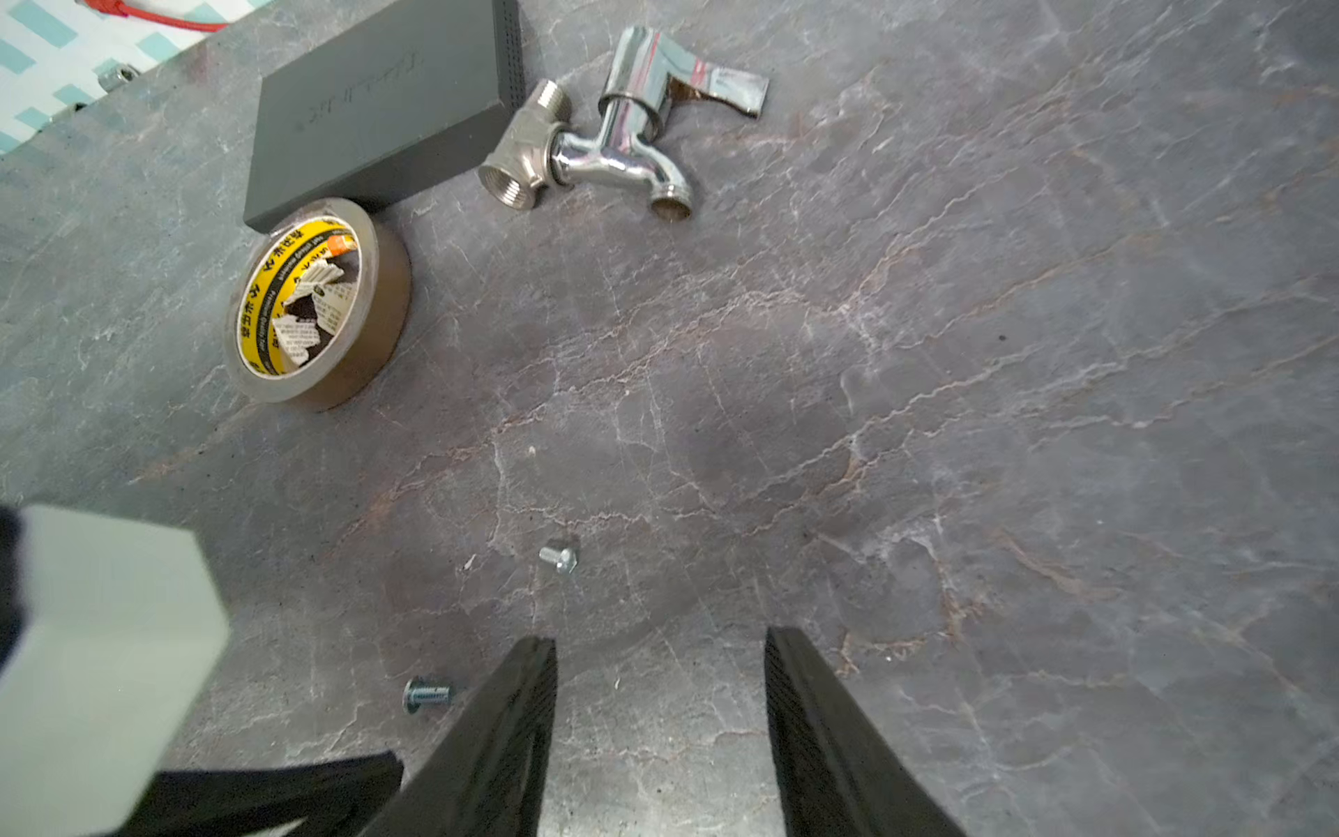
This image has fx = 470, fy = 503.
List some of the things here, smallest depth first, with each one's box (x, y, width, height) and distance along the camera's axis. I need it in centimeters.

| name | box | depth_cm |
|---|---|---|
| small metal screw | [539, 539, 38, 34] | 17.4 |
| small metal screw | [403, 677, 48, 37] | 17.9 |
| chrome water faucet | [478, 27, 290, 194] | 19.3 |
| brown tape roll | [225, 199, 186, 210] | 21.4 |
| white paper scrap | [312, 283, 45, 52] | 22.3 |
| black box | [244, 0, 281, 232] | 23.6 |
| white paper scrap | [272, 315, 49, 51] | 24.0 |

